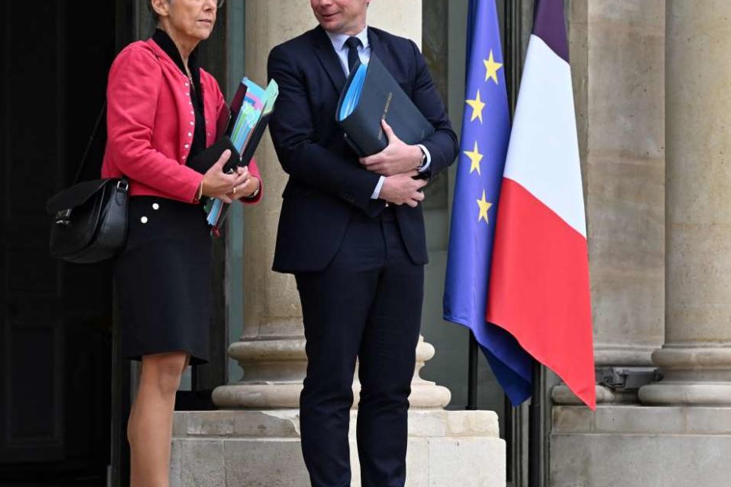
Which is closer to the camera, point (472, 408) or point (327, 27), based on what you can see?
point (327, 27)

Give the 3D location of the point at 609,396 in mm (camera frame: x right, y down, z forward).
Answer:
(1212, 759, 19013)

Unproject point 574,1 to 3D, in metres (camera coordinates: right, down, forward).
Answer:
(1.06, -1.23, 19.38)

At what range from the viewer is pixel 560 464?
1900 centimetres

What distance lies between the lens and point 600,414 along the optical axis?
1887 cm

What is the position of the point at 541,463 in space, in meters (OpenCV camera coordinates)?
(0.82, 1.02, 17.82)

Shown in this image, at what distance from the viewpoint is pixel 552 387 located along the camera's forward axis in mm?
19292

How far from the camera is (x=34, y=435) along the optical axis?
28.8 metres

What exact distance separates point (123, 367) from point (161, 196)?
14.4 feet

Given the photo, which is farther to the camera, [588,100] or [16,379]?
[16,379]

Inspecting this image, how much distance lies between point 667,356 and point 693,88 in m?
1.30

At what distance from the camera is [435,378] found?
18.8 m

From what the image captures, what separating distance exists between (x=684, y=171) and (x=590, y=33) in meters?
1.17

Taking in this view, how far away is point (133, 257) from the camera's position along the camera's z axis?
37.5ft

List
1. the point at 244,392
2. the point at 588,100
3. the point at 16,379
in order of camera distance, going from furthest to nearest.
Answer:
the point at 16,379, the point at 588,100, the point at 244,392

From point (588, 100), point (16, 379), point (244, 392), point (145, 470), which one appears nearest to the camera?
point (145, 470)

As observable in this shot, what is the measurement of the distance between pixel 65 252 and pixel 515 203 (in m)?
5.50

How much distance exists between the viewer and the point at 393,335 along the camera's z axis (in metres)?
12.4

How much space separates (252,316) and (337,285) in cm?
324

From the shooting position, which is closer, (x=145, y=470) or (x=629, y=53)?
(x=145, y=470)

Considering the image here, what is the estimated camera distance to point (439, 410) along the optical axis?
15.2 m

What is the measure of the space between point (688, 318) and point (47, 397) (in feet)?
37.9

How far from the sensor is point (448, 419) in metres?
15.1
